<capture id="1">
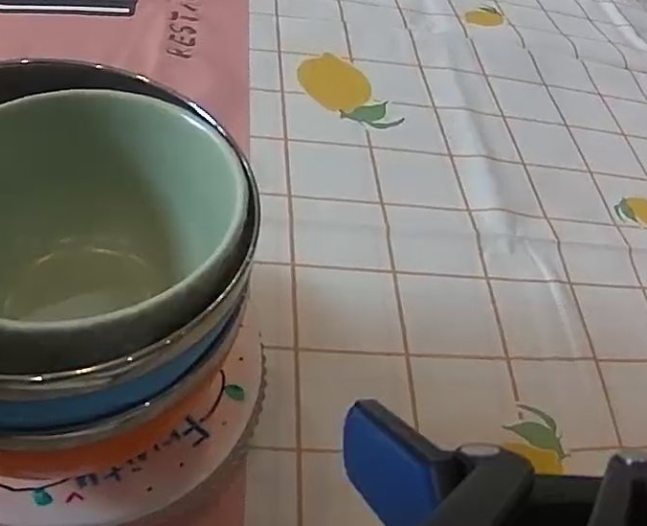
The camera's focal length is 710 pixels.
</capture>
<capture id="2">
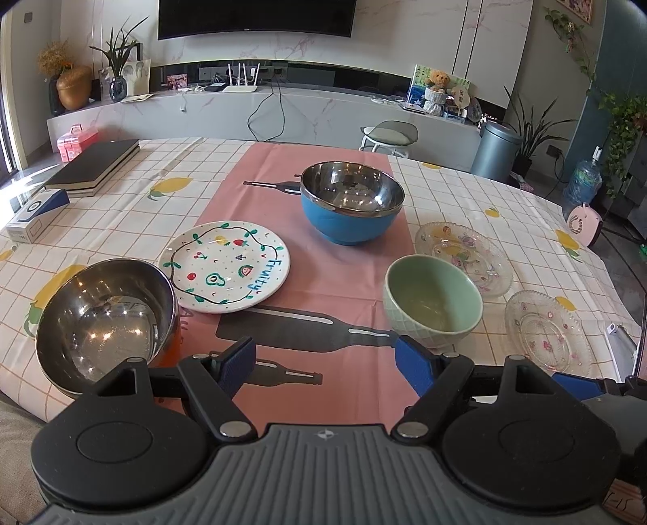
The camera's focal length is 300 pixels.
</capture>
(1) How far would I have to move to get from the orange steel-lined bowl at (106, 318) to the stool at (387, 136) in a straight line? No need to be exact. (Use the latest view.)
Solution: 140 cm.
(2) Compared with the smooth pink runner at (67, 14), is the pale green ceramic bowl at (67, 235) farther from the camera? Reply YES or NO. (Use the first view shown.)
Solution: NO.
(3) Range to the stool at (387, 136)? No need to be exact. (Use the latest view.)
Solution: 132 cm.
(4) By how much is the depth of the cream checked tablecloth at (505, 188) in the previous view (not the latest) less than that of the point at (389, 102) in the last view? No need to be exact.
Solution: 117 cm.
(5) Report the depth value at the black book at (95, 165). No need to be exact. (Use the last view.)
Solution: 42 cm.
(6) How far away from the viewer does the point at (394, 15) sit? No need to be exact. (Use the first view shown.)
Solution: 51 cm.
